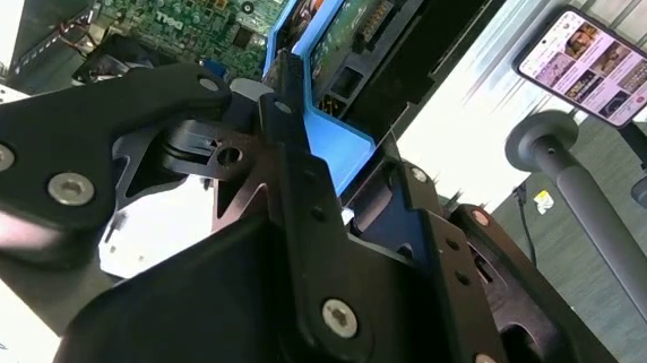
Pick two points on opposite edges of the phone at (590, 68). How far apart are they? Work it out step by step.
Physical size ≈ 8.1 cm
Edge pixels: (570, 103), (612, 32)
Size in the image = √((612 - 570)² + (103 - 32)²) = 82 px
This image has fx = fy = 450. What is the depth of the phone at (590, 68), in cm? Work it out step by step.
Distance from the camera = focal length × physical size / size in the image = 450 × 8.1 / 82 = 44.5 cm
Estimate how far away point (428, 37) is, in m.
0.120
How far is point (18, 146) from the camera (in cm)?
6.8
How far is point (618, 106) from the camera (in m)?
0.485
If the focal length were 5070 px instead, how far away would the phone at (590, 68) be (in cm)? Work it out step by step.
Distance from the camera = focal length × physical size / size in the image = 5070 × 8.1 / 82 = 500.8 cm
